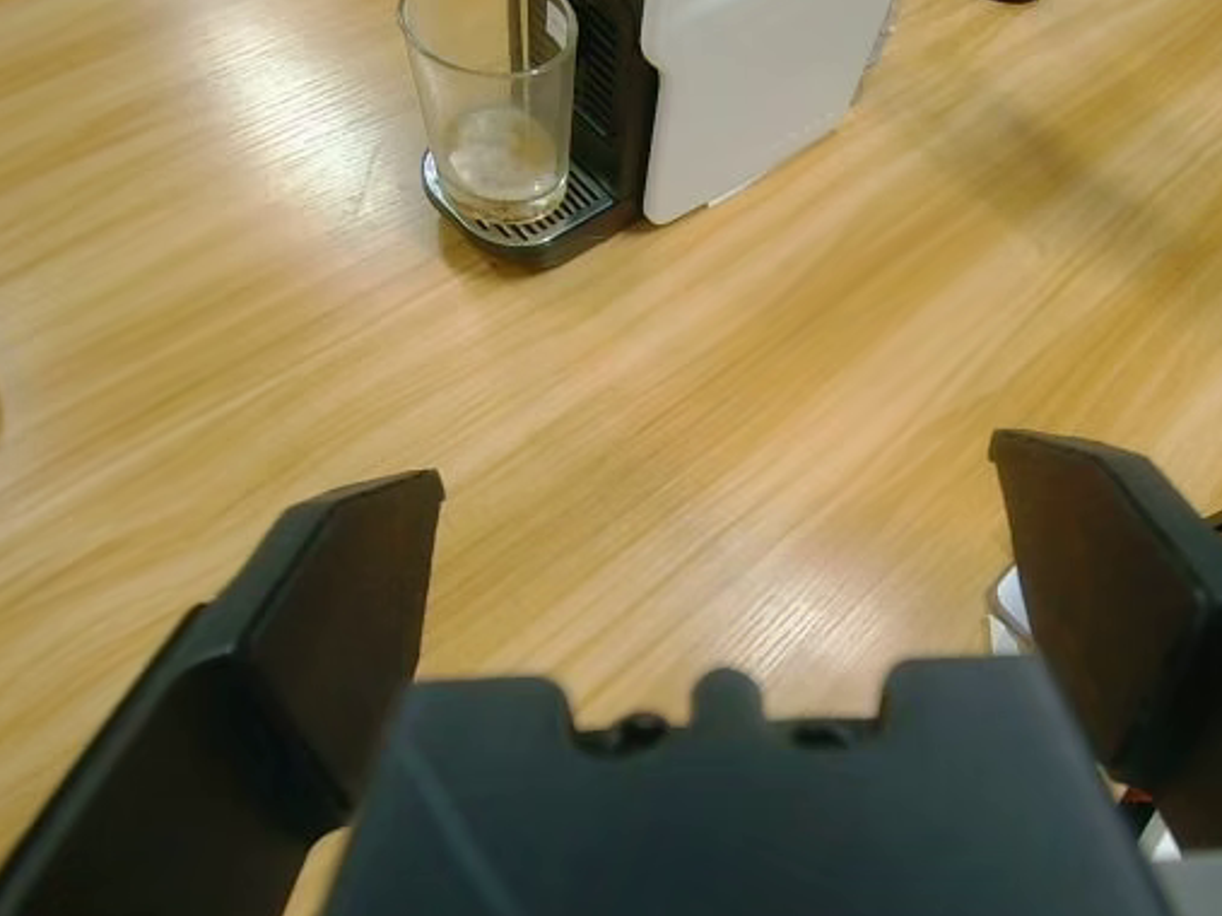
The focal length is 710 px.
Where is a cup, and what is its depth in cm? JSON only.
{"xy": [488, 27], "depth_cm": 32.6}
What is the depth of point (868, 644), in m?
0.343
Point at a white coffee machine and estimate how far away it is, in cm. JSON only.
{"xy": [729, 15], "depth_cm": 31.5}
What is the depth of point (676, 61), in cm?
31.3
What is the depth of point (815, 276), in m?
0.423
